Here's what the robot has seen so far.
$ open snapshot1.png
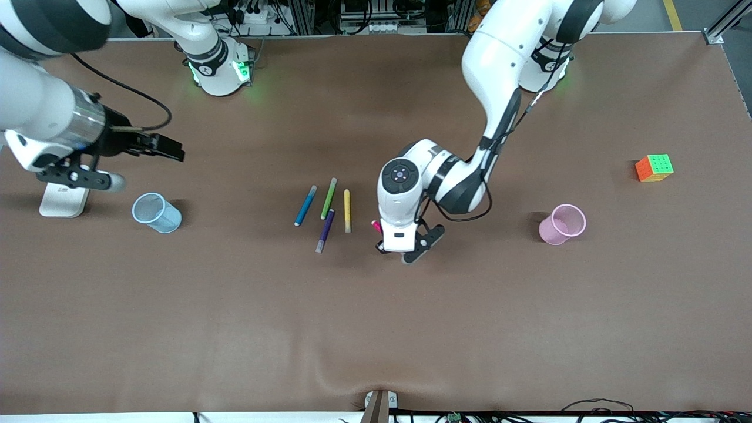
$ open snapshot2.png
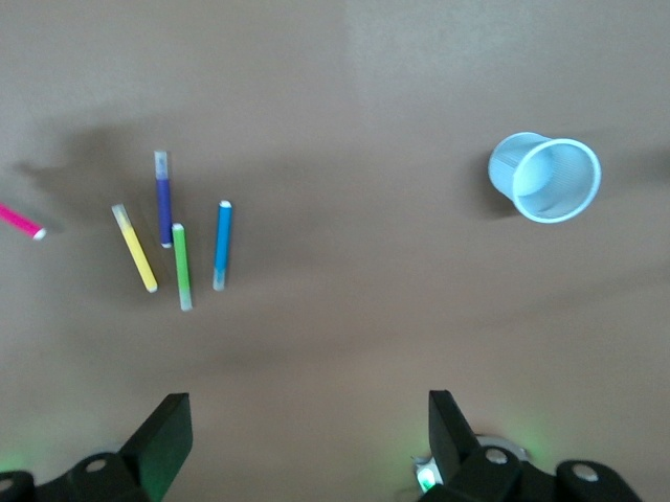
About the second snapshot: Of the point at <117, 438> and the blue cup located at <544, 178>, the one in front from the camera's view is the blue cup located at <544, 178>.
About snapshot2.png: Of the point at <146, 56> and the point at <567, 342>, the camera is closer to the point at <146, 56>.
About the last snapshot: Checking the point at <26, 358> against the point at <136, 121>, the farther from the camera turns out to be the point at <26, 358>.
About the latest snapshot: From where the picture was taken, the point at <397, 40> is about 0.47 metres away.
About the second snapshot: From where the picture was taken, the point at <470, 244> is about 0.55 metres away.
